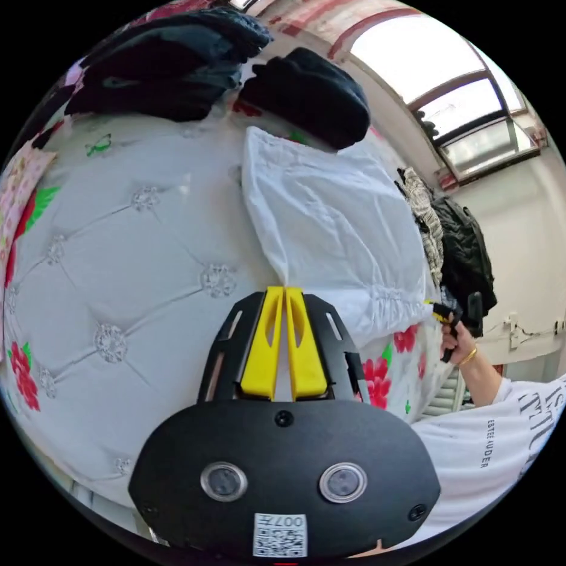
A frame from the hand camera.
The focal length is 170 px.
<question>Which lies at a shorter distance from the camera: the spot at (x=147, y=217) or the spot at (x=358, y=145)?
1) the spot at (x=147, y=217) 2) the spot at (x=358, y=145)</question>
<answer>1</answer>
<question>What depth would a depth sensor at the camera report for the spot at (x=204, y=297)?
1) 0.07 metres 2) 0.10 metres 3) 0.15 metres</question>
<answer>3</answer>
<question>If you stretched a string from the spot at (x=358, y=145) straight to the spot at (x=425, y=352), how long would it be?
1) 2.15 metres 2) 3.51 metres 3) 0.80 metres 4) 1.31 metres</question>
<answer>3</answer>
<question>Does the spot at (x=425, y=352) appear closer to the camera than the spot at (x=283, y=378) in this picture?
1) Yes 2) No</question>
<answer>2</answer>
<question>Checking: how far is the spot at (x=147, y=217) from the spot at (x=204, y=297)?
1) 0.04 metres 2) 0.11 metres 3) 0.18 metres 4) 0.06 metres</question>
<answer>2</answer>
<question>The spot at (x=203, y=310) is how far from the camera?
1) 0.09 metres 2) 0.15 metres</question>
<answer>2</answer>
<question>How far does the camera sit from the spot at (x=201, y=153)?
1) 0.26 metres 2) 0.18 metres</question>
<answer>2</answer>
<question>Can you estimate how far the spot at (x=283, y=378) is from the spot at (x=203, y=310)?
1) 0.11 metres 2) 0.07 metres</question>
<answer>1</answer>
